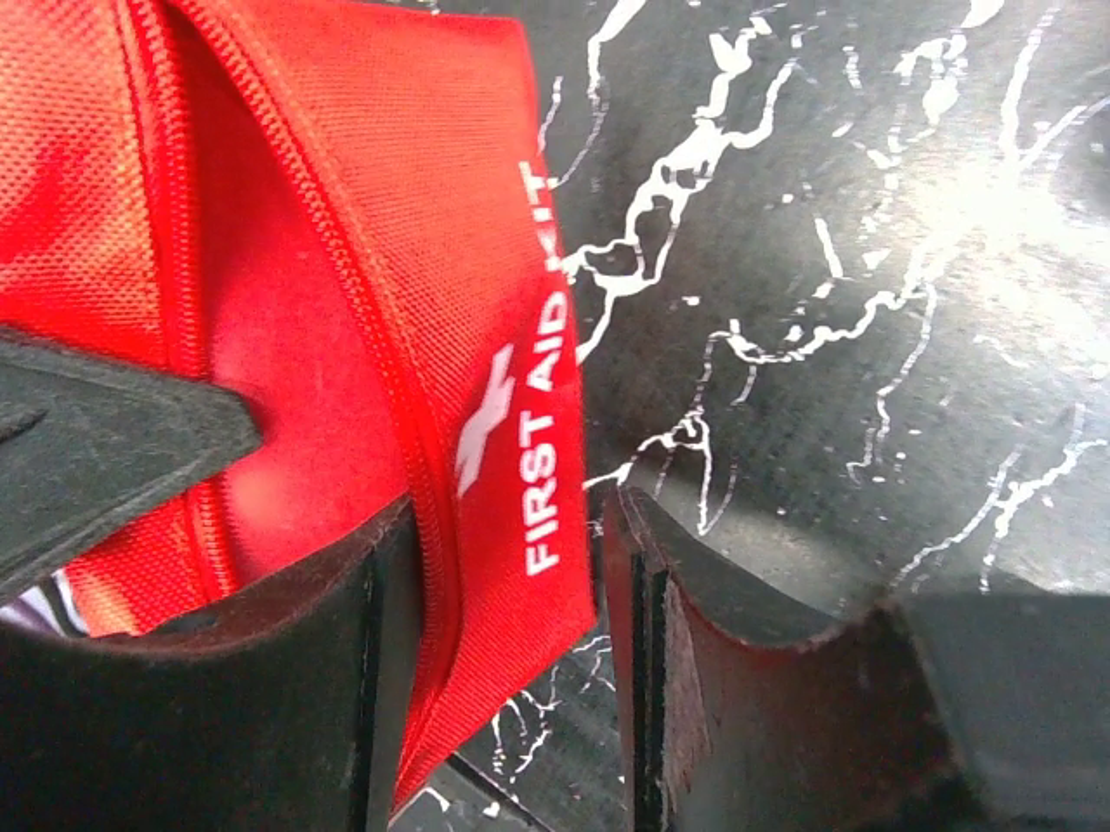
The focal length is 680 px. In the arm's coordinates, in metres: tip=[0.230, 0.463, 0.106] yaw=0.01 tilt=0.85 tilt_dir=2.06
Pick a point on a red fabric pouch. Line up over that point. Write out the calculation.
Red fabric pouch: pixel (280, 200)
Going straight down, the gripper lands at: (519, 499)
Offset right in the image ≈ -0.026 m
Offset up in the image ≈ 0.059 m
Image right, in the arm's axes = (cos(yaw), sin(yaw)) = (cos(0.01), sin(0.01)) = (1.000, 0.010)
Image up, in the arm's axes = (-sin(yaw), cos(yaw)) = (-0.010, 1.000)
Move = offset right × image right + offset up × image up = -0.026 × (1.000, 0.010) + 0.059 × (-0.010, 1.000) = (-0.027, 0.059) m
Target = tip + move = (0.230, 0.463) + (-0.027, 0.059) = (0.203, 0.522) m
Length of the move = √((-0.027)² + 0.059²) = 0.065 m
Lined up before moving (within 0.02 m)? 0.065 ≥ 0.02, so no
